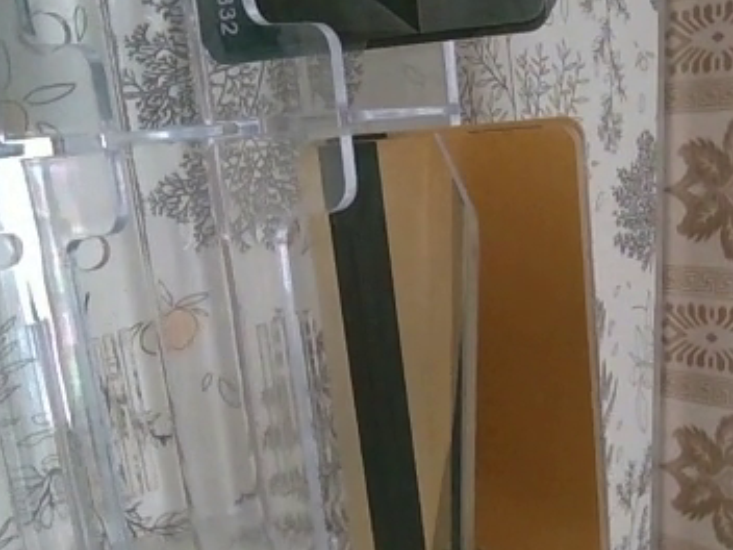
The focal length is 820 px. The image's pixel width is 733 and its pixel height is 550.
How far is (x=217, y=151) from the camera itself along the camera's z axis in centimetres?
21.3

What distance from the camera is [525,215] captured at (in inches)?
4.39

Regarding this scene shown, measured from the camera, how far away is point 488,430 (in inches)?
4.76

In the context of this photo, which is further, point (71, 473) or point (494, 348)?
point (71, 473)

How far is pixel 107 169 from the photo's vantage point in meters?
0.195

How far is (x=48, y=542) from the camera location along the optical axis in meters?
0.193

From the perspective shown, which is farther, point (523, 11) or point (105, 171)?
point (105, 171)

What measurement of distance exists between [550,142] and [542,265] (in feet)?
0.055

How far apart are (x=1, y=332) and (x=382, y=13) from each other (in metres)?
0.113

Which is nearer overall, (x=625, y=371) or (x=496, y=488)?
(x=496, y=488)

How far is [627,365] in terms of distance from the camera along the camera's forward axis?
0.346 meters

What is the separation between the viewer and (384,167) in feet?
0.415

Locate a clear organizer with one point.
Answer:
(55, 417)

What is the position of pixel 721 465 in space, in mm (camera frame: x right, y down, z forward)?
(174, 93, 379)

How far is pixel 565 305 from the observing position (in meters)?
0.110

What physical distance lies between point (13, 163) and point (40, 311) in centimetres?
3.2

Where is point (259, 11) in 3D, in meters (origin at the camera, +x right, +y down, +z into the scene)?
(-0.016, -0.040, 0.127)

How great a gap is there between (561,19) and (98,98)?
18.0 centimetres
